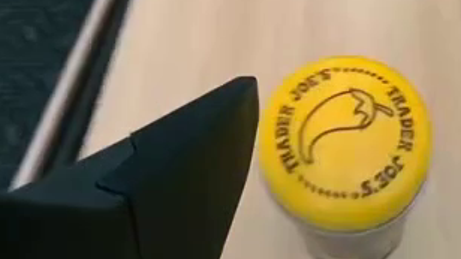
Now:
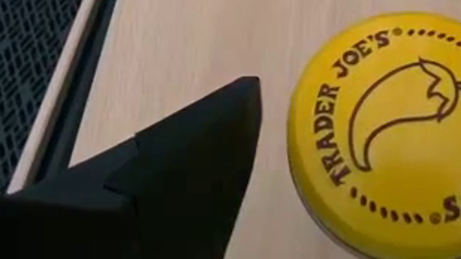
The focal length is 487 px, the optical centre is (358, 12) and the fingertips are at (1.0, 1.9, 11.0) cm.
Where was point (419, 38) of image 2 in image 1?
[352, 74]
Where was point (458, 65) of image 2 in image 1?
[377, 92]
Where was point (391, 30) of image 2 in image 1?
[332, 68]
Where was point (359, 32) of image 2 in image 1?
[311, 69]
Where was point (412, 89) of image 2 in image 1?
[344, 108]
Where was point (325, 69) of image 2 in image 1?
[285, 95]
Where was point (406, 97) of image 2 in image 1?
[340, 114]
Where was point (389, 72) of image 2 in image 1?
[329, 97]
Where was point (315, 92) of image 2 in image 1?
[277, 110]
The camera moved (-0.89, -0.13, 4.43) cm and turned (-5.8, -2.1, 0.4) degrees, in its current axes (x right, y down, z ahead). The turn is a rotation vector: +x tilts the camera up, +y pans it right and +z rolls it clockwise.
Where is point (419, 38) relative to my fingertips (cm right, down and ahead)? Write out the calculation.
Match in image 1: (352, 74)
Lens distortion: small
With the camera's turn undone = (352, 74) rotated by (5.8, 2.1, -0.4) degrees = (370, 24)
Disparity in x = 370 − 419 = -49 px
Pixels from centre = 370 − 358 = 12 px
Depth = (focal length × move right − pixels from centre × move ahead) ÷ disparity = (487 × (-0.89) − 12 × 4.43) ÷ (-49) = (-433.43 − 53.16) ÷ (-49) = -486.59 ÷ (-49) = 9.9 cm
Right of the camera = (x − centre x) × depth ÷ focal length = (419 − 358) × 9.9 ÷ 487 = 1.2 cm
Down from the camera = (y − centre y) × depth ÷ focal length = (38 − 12) × 9.9 ÷ 487 = 0.5 cm
Offset = (right, down, depth) − fingertips = (1.2, 0.5, 9.9) − (1.0, 1.9, 11.0) = (0.2, -1.4, -1.1) cm
Between the fingers? maybe
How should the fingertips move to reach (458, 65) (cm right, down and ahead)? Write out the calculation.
Match in image 1: (377, 92)
Lens distortion: small
With the camera's turn undone = (377, 92) rotated by (5.8, 2.1, -0.4) degrees = (395, 42)
Disparity in x = 395 − 458 = -63 px
Pixels from centre = 395 − 358 = 37 px
Depth = (focal length × move right − pixels from centre × move ahead) ÷ disparity = (487 × (-0.89) − 37 × 4.43) ÷ (-63) = (-433.43 − 163.91) ÷ (-63) = -597.34 ÷ (-63) = 9.5 cm
Right of the camera = (x − centre x) × depth ÷ focal length = (458 − 358) × 9.5 ÷ 487 = 2.0 cm
Down from the camera = (y − centre y) × depth ÷ focal length = (65 − 12) × 9.5 ÷ 487 = 1.0 cm
Offset = (right, down, depth) − fingertips = (2.0, 1.0, 9.5) − (1.0, 1.9, 11.0) = (1.0, -0.9, -1.5) cm
Between the fingers? maybe
